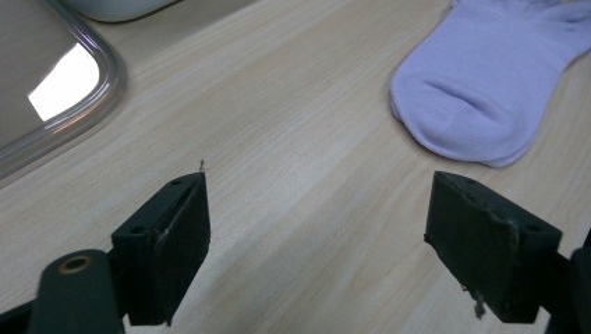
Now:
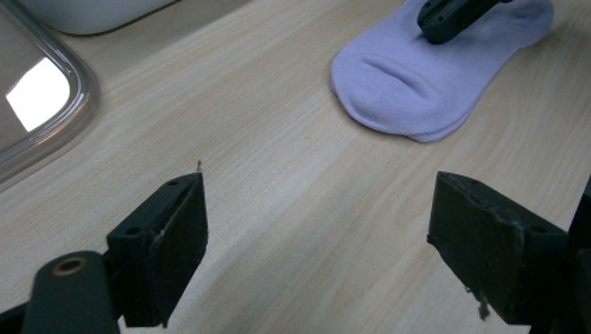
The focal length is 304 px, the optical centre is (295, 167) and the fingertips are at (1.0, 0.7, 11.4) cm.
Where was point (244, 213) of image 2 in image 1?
[266, 196]
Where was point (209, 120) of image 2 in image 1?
[232, 106]
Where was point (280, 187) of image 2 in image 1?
[301, 172]
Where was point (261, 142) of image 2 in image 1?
[282, 129]
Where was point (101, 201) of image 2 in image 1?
[127, 180]
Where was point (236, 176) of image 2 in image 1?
[257, 160]
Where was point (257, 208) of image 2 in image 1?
[278, 191]
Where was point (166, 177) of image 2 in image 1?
[189, 160]
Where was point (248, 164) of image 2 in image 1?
[270, 150]
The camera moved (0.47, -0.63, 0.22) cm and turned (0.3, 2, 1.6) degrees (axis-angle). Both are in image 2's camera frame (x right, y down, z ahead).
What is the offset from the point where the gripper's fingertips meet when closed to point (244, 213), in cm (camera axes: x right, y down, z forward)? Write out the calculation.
In image 1: (266, 196)
Lens distortion: small
Corrected for the turn = (266, 196) rotated by (-0.3, -2, -1.6) degrees = (256, 199)
Disparity in y = 199 - 213 = -14 px
Pixels from centre = 199 - 167 = 32 px
Depth = (focal length × move down - pixels from centre × move ahead) / disparity = (304 × (-0.63) - 32 × 0.22) / (-14) = (-191.52 - 7.04) / (-14) = -198.56 / (-14) = 14.2 cm
Right of the camera = (x - centre x) × depth / focal length = (244 - 295) × 14.2 / 304 = -2.4 cm
Down from the camera = (y - centre y) × depth / focal length = (213 - 167) × 14.2 / 304 = 2.1 cm
Offset = (right, down, depth) - fingertips = (-2.4, 2.1, 14.2) - (1.0, 0.7, 11.4) = (-3.4, 1.4, 2.8) cm
Is that point where the fingertips would close? no
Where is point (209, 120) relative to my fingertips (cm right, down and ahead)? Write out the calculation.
In image 1: (232, 106)
Lens distortion: small
Corrected for the turn = (232, 106) rotated by (-0.3, -2, -1.6) degrees = (219, 109)
Disparity in y = 109 - 120 = -11 px
Pixels from centre = 109 - 167 = -58 px
Depth = (focal length × move down - pixels from centre × move ahead) / disparity = (304 × (-0.63) - (-58) × 0.22) / (-11) = (-191.52 - (-12.76)) / (-11) = -178.76 / (-11) = 16.3 cm
Right of the camera = (x - centre x) × depth / focal length = (209 - 295) × 16.3 / 304 = -4.6 cm
Down from the camera = (y - centre y) × depth / focal length = (120 - 167) × 16.3 / 304 = -2.5 cm
Offset = (right, down, depth) - fingertips = (-4.6, -2.5, 16.3) - (1.0, 0.7, 11.4) = (-5.6, -3.2, 4.9) cm
Is that point where the fingertips would close? no
